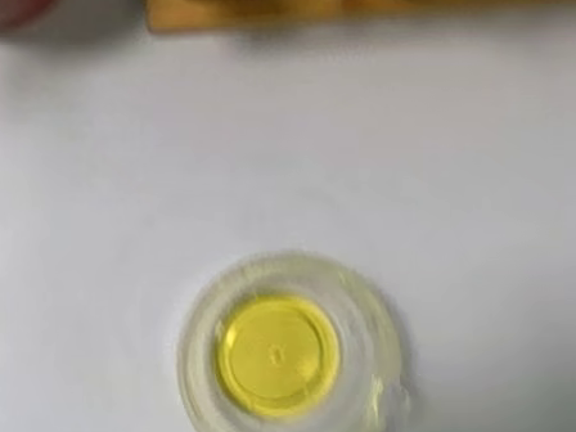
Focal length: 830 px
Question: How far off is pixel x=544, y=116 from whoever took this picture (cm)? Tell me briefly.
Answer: Pixel x=544, y=116 appears at a camera distance of 40.4 centimetres.

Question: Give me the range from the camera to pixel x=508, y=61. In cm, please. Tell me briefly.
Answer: Along the camera's viewing axis, pixel x=508, y=61 is 40.2 centimetres out.

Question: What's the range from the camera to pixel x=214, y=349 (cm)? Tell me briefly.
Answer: Measured from the camera, pixel x=214, y=349 is 36.9 centimetres away.

